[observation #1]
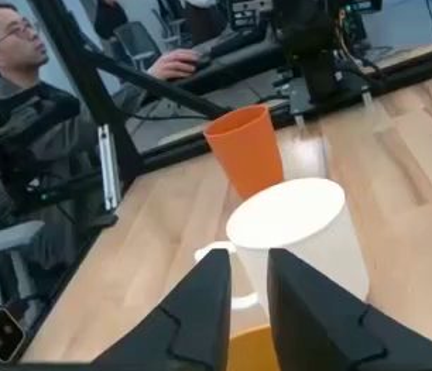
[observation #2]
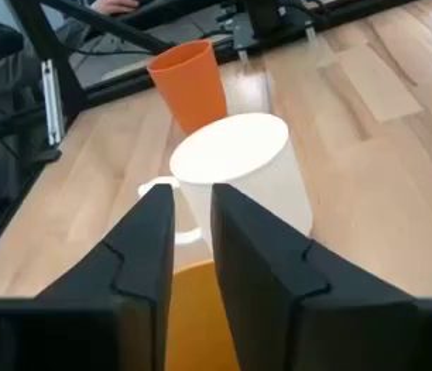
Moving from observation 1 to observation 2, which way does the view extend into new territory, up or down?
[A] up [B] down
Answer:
B
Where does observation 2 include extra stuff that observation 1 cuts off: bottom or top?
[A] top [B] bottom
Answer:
B
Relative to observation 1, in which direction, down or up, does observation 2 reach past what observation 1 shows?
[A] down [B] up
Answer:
A
